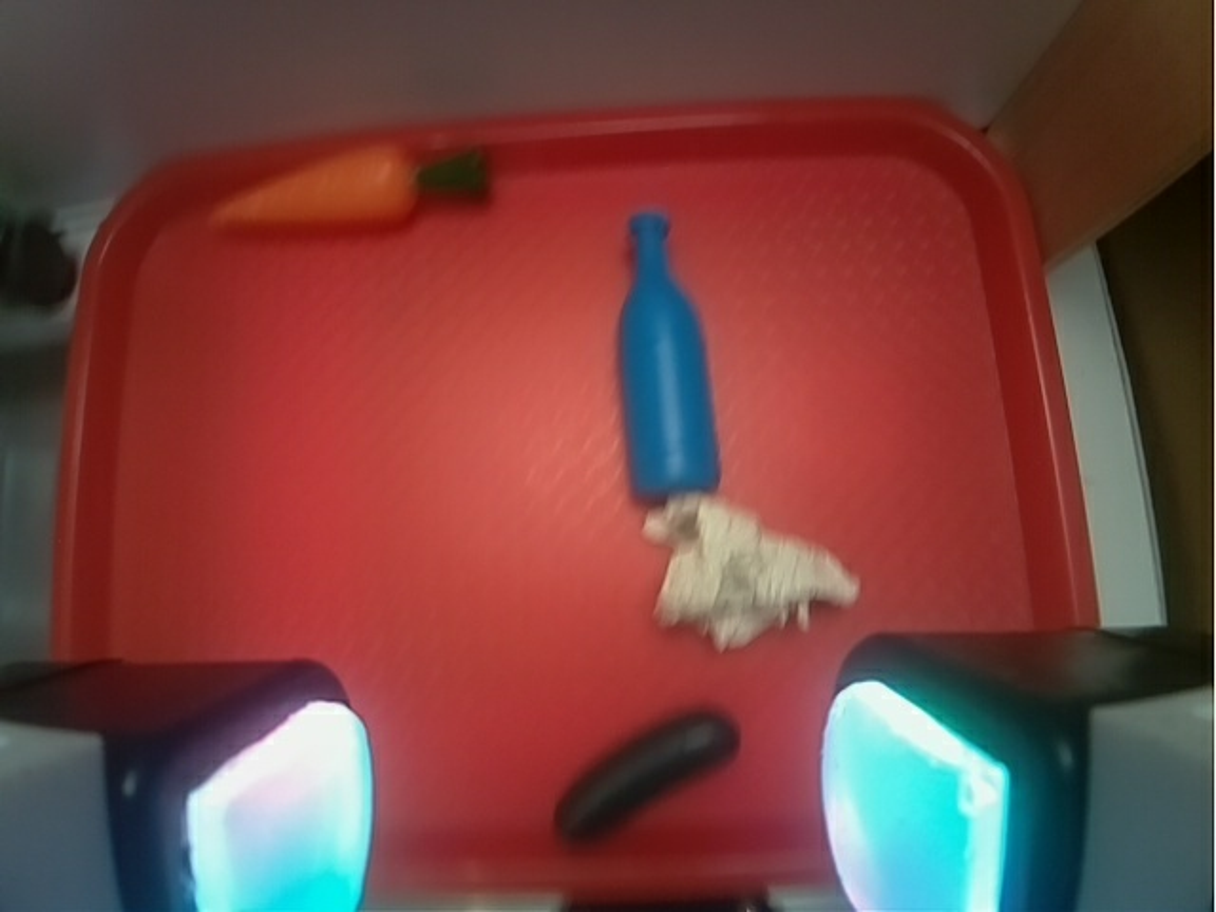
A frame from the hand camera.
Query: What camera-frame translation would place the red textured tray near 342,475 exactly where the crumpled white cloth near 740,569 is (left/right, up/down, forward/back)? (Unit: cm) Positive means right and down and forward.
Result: (15.9, 3.4, -3.3)
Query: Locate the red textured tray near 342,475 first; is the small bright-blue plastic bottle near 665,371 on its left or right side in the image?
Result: right
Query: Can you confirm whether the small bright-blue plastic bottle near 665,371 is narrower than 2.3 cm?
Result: no
